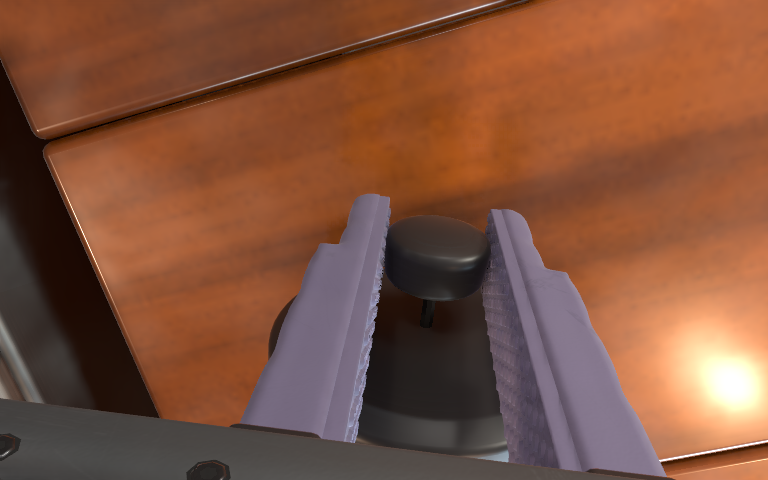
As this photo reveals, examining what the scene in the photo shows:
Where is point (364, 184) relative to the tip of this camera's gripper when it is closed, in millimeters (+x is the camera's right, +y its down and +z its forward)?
(-24, -21, 43)

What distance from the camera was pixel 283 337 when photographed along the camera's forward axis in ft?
0.389

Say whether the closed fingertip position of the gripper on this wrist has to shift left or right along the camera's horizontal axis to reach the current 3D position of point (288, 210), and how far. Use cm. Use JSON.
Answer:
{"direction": "left", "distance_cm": 5.5}

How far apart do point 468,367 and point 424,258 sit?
3.6 cm

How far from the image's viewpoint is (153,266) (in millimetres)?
267

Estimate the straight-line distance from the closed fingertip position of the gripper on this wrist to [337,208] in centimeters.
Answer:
5.9

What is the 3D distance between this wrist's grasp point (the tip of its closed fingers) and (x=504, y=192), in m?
0.053

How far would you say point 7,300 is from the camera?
10.29 inches

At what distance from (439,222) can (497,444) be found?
0.214ft

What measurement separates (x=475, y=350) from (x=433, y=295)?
0.086 ft

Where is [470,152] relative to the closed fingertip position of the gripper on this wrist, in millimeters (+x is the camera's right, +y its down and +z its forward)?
(16, -32, 36)

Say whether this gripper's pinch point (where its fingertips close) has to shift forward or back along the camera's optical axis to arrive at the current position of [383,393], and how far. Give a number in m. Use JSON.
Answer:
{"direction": "back", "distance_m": 0.035}

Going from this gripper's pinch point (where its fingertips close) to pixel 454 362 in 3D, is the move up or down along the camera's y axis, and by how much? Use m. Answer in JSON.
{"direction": "down", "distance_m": 0.037}

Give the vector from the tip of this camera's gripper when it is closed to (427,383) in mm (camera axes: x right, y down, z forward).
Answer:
(-5, 41, -31)

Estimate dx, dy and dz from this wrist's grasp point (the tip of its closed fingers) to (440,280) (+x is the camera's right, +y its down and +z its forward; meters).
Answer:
(-0.001, 0.012, -0.031)

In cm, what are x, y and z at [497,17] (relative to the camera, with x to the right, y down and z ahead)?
(4.1, -8.0, 22.8)

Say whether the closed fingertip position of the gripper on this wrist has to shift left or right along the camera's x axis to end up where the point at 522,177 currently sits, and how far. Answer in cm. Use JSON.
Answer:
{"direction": "right", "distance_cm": 3.7}

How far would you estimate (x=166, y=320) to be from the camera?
0.275 meters

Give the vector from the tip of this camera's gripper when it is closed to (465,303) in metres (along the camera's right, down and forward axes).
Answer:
(0.011, 0.023, 0.010)

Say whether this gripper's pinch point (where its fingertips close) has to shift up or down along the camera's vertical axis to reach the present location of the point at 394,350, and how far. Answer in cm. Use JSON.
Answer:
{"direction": "down", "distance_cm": 3.4}
